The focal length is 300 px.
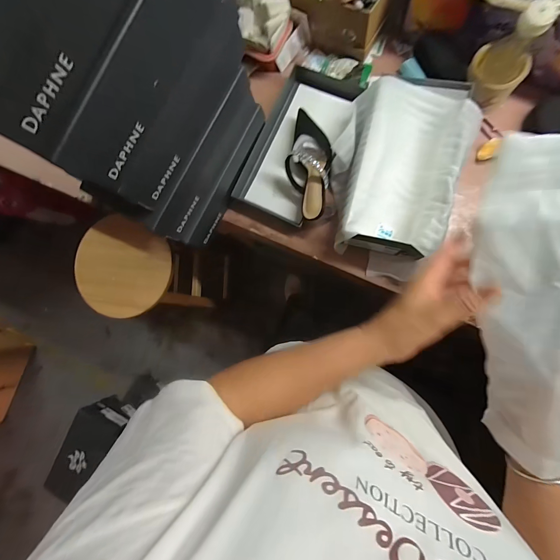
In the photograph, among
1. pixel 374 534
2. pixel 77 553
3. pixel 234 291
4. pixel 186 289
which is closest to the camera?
pixel 77 553

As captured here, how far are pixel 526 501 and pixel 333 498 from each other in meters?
0.245

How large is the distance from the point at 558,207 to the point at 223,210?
528 mm

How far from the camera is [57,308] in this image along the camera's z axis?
1.542 m

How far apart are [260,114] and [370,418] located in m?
0.551

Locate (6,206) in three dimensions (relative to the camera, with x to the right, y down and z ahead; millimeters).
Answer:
(-1066, -286, 1156)

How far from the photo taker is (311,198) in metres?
0.562

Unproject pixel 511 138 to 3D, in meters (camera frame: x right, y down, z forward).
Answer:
(0.208, -0.127, 0.266)

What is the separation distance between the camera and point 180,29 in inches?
13.33

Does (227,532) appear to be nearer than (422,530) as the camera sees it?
Yes

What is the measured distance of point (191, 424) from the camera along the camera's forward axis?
256mm

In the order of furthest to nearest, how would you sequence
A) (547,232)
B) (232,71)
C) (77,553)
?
(232,71)
(547,232)
(77,553)

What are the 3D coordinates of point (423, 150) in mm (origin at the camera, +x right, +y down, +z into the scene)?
(261, -234, 536)

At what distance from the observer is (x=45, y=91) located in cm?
26.1

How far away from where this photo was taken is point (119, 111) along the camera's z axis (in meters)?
0.327

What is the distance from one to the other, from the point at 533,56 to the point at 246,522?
753 millimetres

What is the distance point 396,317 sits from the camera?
0.288 metres

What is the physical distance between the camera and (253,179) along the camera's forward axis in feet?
2.098

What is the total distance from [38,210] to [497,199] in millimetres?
1592

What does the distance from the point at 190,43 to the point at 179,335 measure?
119.0 centimetres

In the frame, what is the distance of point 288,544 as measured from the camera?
170 millimetres

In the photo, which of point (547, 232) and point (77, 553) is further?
point (547, 232)
